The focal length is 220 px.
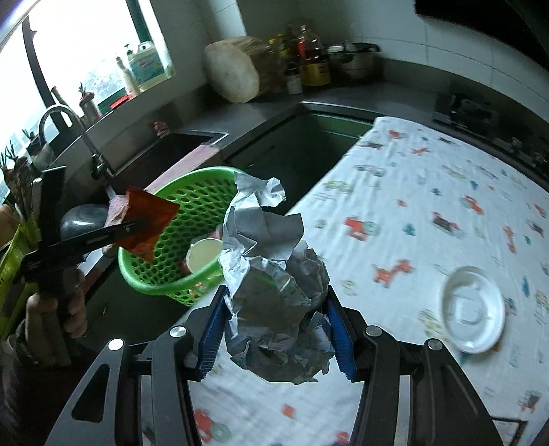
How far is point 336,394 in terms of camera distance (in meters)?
0.143

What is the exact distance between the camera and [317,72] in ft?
2.326

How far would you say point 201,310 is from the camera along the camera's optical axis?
0.090 m

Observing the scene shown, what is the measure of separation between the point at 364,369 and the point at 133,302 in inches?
22.72

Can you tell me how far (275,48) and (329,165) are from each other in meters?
0.564

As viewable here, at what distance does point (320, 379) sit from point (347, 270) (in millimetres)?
118

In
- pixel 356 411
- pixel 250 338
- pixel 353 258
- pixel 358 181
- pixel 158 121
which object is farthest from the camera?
pixel 158 121

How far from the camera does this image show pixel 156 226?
0.863ft

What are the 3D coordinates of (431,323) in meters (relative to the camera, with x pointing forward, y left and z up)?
(0.160, -0.158, -0.098)

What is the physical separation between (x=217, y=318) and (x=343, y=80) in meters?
1.015

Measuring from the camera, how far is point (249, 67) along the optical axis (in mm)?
619

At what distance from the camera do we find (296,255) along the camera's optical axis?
0.333ft

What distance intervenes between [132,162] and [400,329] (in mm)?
918

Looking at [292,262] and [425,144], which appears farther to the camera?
[425,144]

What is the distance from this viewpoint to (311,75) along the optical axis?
72.1 centimetres

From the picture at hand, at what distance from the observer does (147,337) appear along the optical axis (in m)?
0.500

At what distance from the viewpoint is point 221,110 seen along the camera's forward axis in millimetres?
809

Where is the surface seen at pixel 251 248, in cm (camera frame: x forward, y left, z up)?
(10.0, 1.1, -1.2)

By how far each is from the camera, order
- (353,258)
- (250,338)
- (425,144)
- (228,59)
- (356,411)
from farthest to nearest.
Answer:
(228,59) → (425,144) → (353,258) → (356,411) → (250,338)

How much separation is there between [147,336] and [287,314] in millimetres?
629

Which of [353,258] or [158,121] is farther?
[158,121]

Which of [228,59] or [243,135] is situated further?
[228,59]

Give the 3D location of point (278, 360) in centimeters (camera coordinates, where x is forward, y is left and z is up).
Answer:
(9.1, -0.2, -6.7)
